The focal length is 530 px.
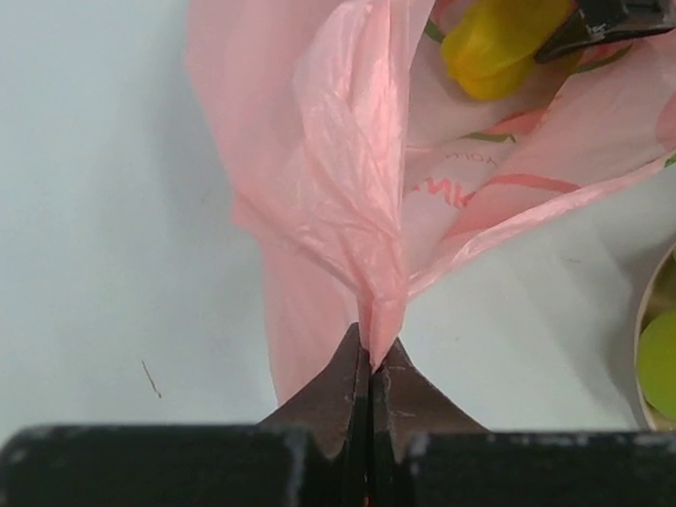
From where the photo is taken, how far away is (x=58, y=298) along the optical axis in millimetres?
331

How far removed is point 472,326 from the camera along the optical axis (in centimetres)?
31.1

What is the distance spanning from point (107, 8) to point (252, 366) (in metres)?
0.270

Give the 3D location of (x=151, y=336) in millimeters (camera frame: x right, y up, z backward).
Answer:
(-111, -50, -321)

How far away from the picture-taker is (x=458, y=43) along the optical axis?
327 mm

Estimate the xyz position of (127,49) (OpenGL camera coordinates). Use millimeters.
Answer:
(-143, 139, -374)

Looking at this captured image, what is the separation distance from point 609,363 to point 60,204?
35.4 cm

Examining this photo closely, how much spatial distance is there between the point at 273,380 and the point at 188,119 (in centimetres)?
18.0

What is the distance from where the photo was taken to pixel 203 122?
35.6 cm

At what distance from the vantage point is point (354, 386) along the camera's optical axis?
0.099m

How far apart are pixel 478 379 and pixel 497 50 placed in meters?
0.198

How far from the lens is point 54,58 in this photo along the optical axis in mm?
375

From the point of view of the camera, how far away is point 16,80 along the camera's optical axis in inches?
14.64

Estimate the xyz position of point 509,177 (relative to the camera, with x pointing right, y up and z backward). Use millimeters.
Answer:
(97, 43, -292)

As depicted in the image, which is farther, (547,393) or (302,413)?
(547,393)

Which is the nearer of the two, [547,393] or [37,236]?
[547,393]

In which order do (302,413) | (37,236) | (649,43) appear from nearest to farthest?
(302,413), (649,43), (37,236)

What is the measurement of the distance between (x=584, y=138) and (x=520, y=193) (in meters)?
0.051

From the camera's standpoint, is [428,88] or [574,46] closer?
[574,46]

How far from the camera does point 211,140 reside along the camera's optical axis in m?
0.352

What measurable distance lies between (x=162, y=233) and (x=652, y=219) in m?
0.309

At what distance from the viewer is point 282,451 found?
3.5 cm

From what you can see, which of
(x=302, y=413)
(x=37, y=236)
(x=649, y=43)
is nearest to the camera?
(x=302, y=413)
